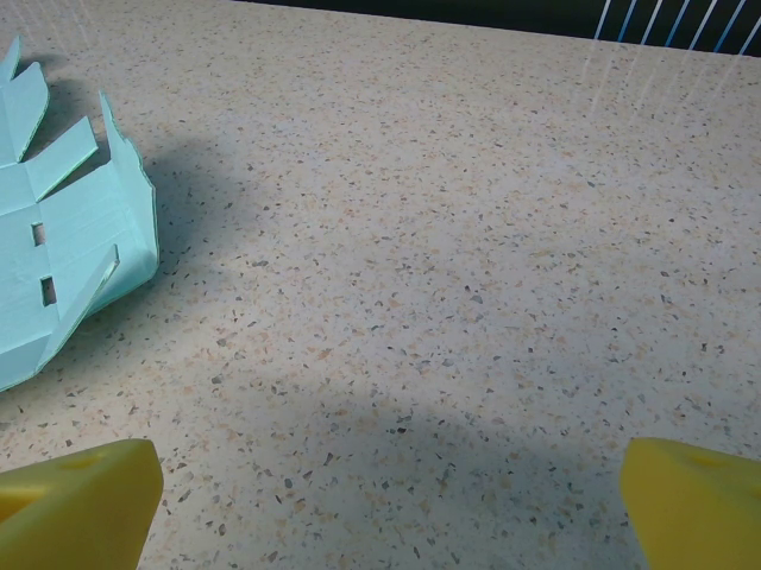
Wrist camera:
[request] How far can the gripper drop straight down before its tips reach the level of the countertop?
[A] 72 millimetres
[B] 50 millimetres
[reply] [A] 72 millimetres
